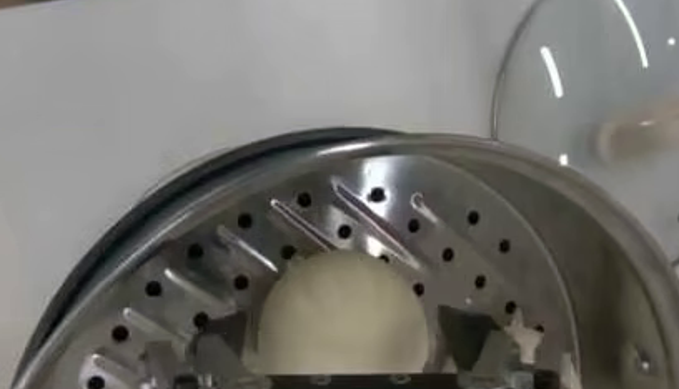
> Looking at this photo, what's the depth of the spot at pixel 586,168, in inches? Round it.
Depth: 19 in.
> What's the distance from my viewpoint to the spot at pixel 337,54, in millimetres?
It's about 398 mm away.
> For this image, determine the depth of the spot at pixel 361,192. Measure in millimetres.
About 254 mm.
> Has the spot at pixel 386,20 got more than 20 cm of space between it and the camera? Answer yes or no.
Yes
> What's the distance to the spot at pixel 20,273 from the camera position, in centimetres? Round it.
Estimated at 34 cm.
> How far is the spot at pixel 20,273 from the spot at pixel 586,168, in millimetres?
They're about 448 mm apart.
